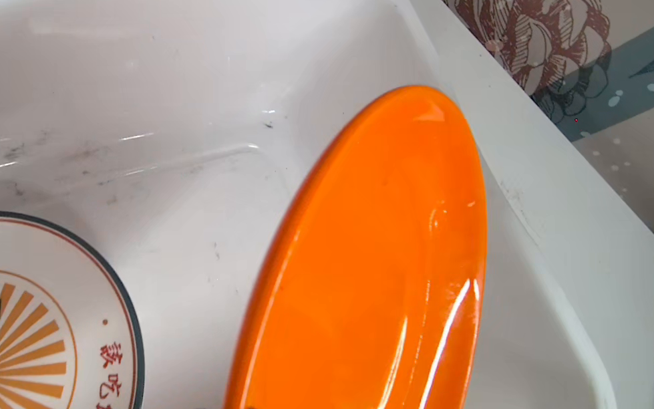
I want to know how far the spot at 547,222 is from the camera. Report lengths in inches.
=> About 22.9 in.
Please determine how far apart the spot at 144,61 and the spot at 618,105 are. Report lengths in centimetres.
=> About 62.8 cm.
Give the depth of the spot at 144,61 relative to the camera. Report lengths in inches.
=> About 10.4 in.
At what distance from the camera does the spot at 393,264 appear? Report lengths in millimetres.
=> About 154 mm.
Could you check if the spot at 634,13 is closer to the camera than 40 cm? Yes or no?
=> No.
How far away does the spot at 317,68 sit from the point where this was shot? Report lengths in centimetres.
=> About 36.9 cm.
